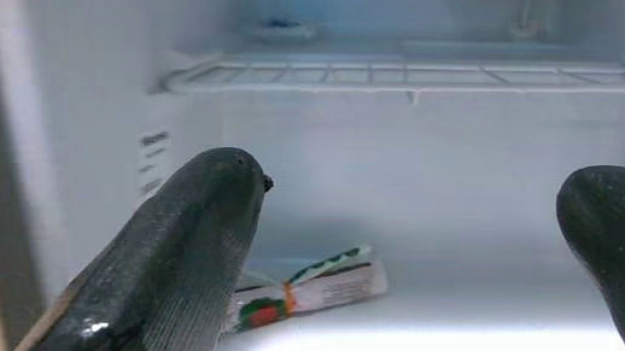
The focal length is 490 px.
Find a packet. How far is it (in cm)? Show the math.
Location: (309, 290)
Edges: (296, 272), (306, 313)
Span in the image = sqrt((306 - 296)^2 + (313 - 272)^2) = 42 px
Physical span ≈ 3.2 cm
Distance = focal length * physical span / span in the image = 490 * 3.2 / 42 = 37.3 cm
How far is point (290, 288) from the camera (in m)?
0.373
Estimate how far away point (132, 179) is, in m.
0.270
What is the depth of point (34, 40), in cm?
19.4
